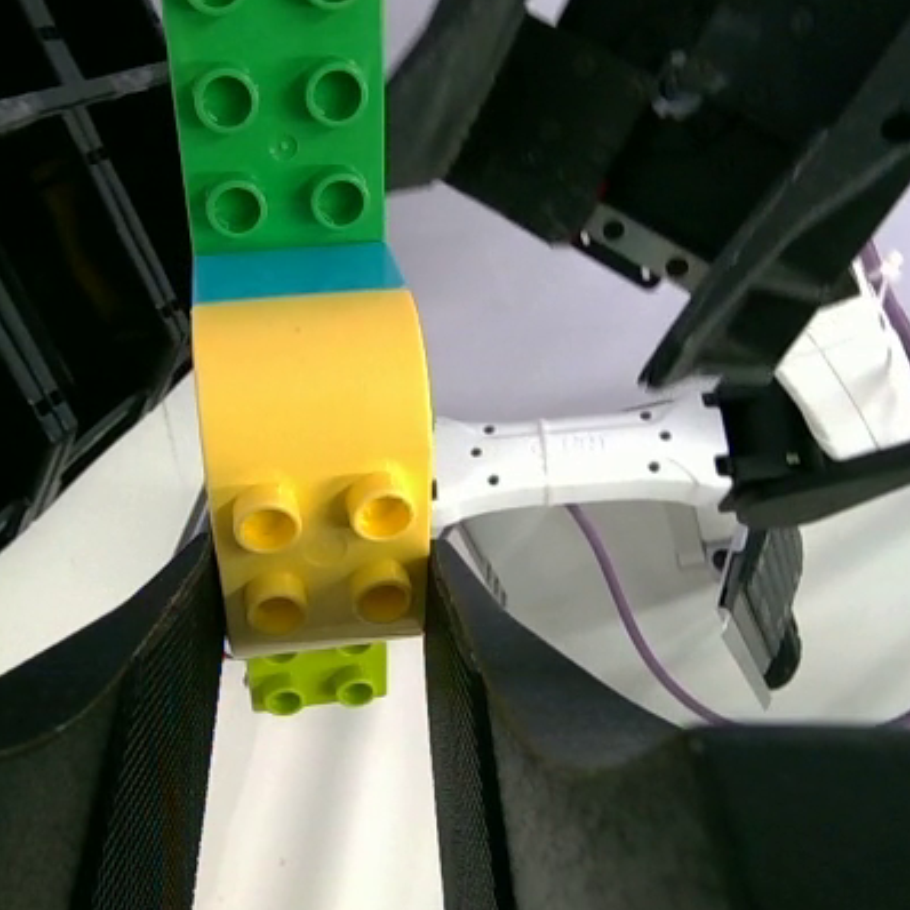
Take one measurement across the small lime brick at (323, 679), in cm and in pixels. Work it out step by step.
Real span ≈ 2.5 cm
Endpoints: (251, 688), (387, 672)
Span in pixels = sqrt((387 - 251)^2 + (688 - 672)^2) = 137 px
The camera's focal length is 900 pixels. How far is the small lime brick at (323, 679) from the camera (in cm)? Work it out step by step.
Distance from the camera = focal length * real span / span in pixels = 900 * 2.5 / 137 = 16.4 cm
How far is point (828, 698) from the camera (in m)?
1.33
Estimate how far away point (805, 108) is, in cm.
21.2
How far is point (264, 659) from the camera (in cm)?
15.8
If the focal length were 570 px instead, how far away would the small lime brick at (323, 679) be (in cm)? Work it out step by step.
Distance from the camera = focal length * real span / span in pixels = 570 * 2.5 / 137 = 10.4 cm
